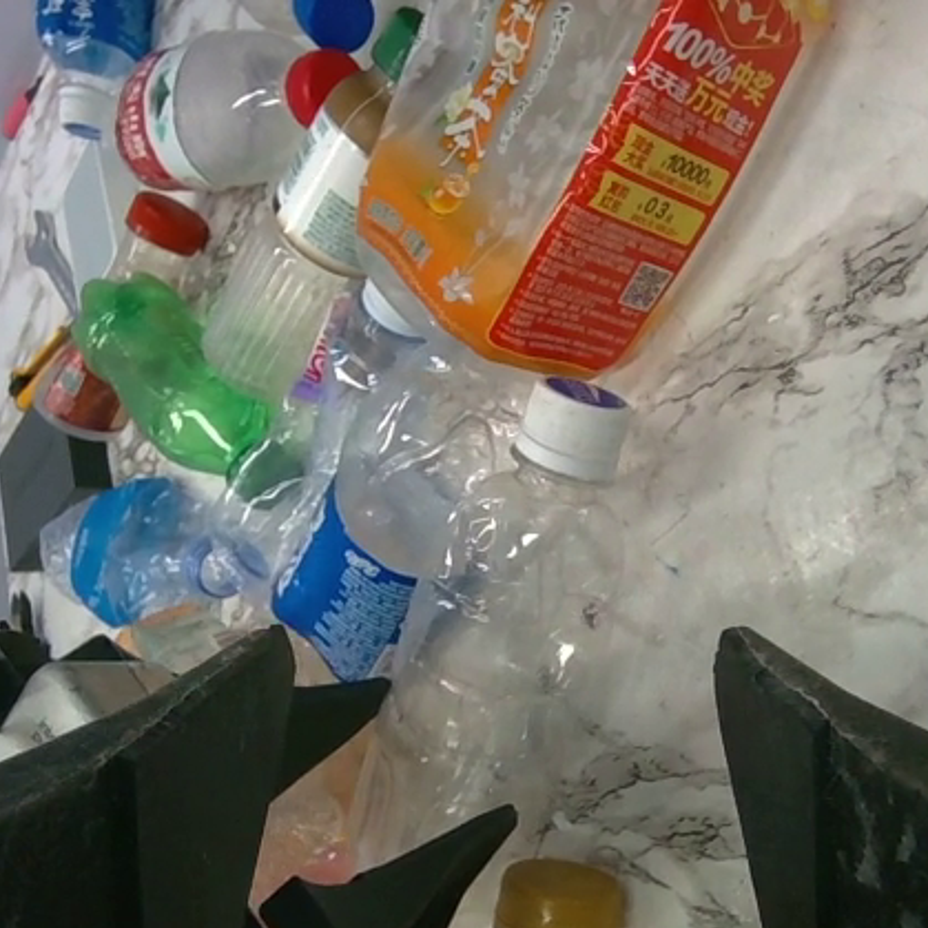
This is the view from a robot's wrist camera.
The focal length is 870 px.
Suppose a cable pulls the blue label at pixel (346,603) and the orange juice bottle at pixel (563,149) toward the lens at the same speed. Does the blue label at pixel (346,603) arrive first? no
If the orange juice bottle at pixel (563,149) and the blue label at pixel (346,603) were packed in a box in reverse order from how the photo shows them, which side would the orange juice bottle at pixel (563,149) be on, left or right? left
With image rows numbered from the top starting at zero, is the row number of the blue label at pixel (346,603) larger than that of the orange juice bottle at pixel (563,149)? yes
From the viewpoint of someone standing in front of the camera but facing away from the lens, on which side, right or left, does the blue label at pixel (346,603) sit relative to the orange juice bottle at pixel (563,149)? left
